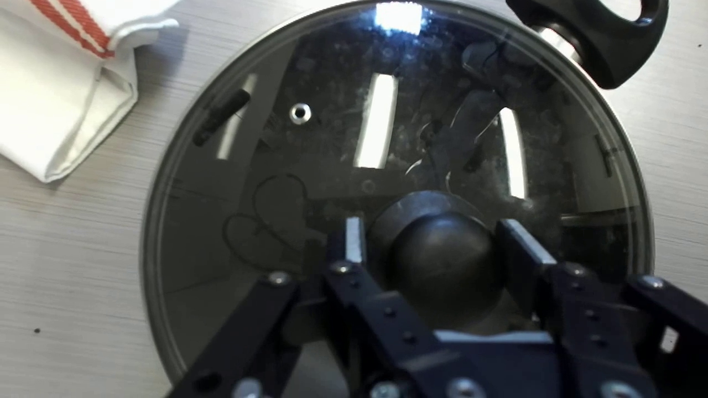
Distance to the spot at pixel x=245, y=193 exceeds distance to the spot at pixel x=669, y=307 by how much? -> about 8.5 cm
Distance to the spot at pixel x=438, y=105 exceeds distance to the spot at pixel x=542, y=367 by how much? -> about 10.2 cm
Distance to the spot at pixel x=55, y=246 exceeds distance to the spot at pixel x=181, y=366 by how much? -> about 8.8 cm
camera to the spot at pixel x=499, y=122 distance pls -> about 19.4 cm
